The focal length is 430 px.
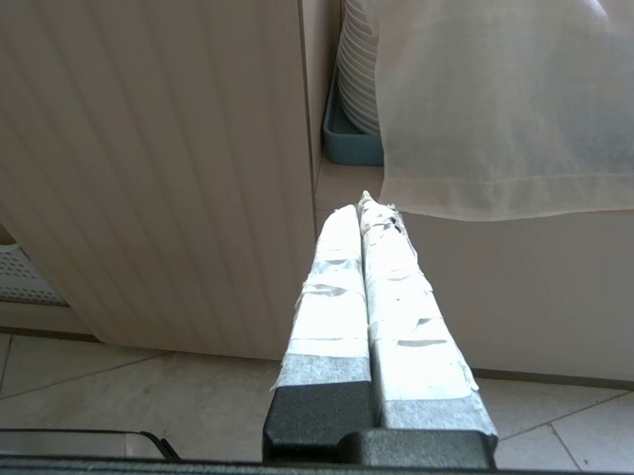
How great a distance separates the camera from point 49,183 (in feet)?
1.540

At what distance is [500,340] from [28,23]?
2.125 feet

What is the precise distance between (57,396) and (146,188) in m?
0.514

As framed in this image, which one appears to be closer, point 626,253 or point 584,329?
point 626,253

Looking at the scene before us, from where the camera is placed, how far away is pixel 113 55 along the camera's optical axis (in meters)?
0.346

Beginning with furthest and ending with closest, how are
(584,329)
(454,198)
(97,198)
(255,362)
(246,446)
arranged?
(255,362) → (246,446) → (584,329) → (97,198) → (454,198)

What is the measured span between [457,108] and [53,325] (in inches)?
30.29

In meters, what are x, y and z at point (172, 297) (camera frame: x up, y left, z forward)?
(-0.086, 0.208, 0.610)

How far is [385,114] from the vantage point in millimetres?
430

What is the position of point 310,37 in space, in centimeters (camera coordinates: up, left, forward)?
(15.8, 0.6, 33.6)

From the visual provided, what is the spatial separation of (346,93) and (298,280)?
23.2 cm

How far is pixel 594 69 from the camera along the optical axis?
0.370 metres

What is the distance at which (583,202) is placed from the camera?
41.6cm

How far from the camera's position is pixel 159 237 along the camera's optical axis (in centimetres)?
51.4

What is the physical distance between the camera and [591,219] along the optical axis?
418 mm

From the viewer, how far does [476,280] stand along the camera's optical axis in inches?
20.22

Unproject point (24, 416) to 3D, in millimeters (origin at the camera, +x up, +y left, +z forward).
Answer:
(-304, 497, 717)

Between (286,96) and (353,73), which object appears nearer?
(286,96)

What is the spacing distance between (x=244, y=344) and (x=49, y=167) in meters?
0.379

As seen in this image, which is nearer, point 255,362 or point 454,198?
point 454,198

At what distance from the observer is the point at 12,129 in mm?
419

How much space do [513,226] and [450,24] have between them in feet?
0.687

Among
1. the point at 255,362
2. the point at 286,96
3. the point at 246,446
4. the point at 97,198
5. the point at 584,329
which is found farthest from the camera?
the point at 255,362
